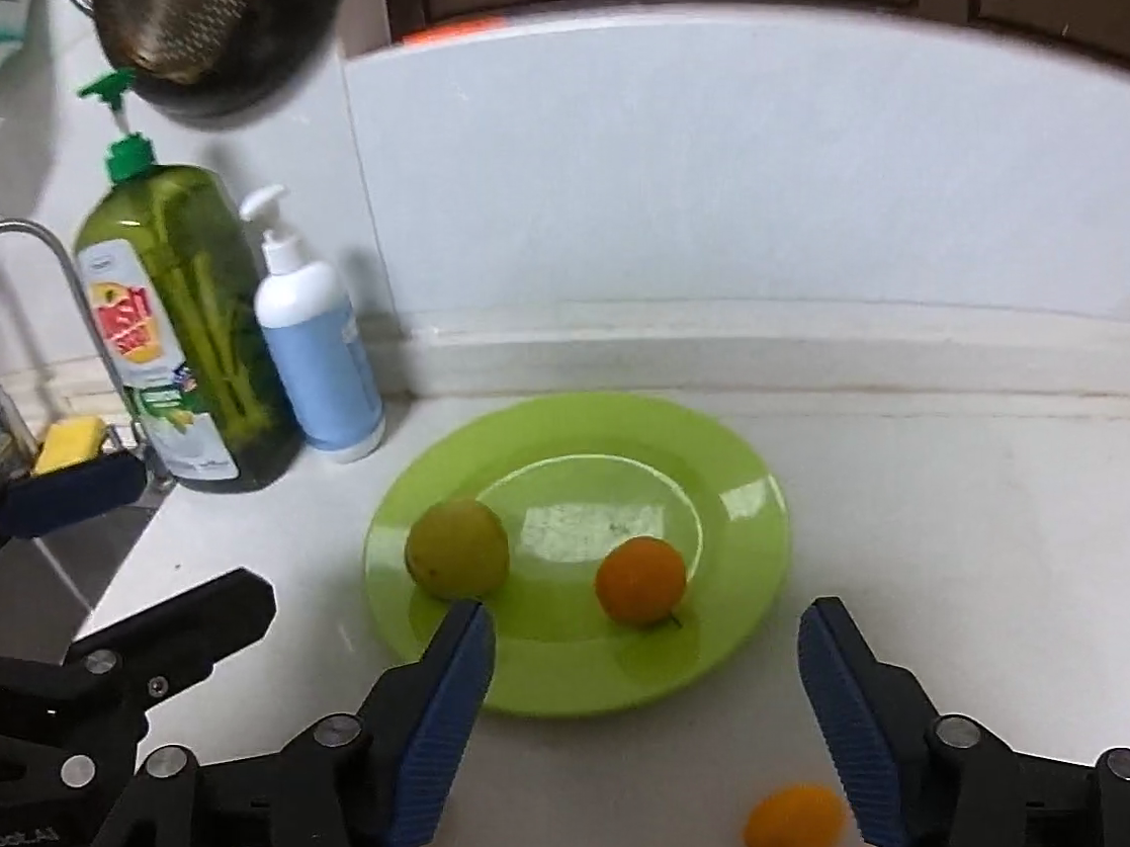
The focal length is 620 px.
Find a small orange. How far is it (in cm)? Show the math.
Pixel: (638, 578)
Edge pixels: (598, 600), (686, 565)
Size in pixels = √((686 - 598)² + (600 - 565)²) = 95 px
True size ≈ 4.1 cm
Distance = focal length × true size / size in pixels = 620 × 4.1 / 95 = 26.8 cm
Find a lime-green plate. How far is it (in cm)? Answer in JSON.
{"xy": [577, 411], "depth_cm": 38.8}
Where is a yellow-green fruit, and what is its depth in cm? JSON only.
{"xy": [454, 549], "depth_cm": 26.9}
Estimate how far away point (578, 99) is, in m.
0.324
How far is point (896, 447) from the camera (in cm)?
37.4
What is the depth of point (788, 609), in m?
0.287
